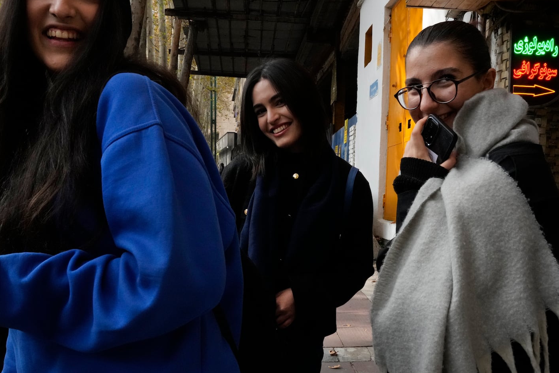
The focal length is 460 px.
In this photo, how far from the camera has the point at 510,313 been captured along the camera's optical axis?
1.15 meters

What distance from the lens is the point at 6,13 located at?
1.10 meters

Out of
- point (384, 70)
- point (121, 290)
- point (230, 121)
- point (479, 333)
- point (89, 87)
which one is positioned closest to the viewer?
point (121, 290)

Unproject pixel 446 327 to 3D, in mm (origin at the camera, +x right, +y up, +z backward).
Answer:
(417, -353, -1145)

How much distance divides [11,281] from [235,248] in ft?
1.44

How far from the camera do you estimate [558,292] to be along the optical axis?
3.83 ft

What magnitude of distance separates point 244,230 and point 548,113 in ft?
10.7

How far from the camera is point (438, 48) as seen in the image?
1.56 m

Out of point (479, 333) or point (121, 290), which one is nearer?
point (121, 290)

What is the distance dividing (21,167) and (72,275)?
39 cm

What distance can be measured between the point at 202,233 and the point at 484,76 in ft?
4.02

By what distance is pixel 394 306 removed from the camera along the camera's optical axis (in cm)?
124

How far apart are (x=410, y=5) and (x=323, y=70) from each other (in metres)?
10.2

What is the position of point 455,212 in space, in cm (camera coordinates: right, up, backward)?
(46, -7, -120)

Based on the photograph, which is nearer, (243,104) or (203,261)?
(203,261)

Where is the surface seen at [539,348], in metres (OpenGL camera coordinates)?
(0.65, -0.41, -1.16)

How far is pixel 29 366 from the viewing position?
850mm

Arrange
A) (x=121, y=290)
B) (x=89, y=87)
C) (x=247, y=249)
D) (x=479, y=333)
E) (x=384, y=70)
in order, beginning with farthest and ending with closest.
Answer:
(x=384, y=70)
(x=247, y=249)
(x=479, y=333)
(x=89, y=87)
(x=121, y=290)

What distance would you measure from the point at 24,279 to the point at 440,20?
5.23 m

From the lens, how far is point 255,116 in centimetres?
224

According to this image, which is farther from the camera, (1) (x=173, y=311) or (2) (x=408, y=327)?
(2) (x=408, y=327)

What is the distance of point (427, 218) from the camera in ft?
4.20

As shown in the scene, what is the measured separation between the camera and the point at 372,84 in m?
8.21
